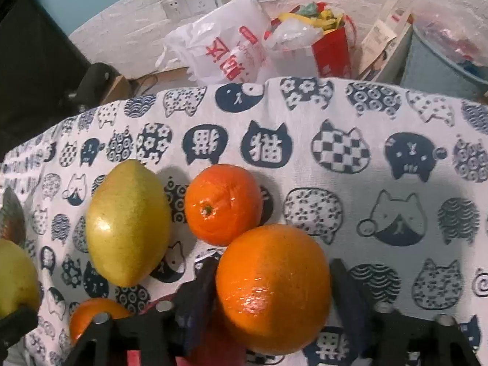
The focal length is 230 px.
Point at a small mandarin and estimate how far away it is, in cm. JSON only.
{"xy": [223, 204], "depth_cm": 11.1}
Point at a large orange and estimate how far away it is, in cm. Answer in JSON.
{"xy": [273, 289], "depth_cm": 8.3}
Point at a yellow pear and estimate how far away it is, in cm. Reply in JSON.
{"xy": [128, 223], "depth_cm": 10.8}
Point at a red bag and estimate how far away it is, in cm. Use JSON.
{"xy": [330, 47], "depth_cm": 36.4}
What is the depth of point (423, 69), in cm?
34.5
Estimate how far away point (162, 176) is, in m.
0.164
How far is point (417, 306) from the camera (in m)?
0.117
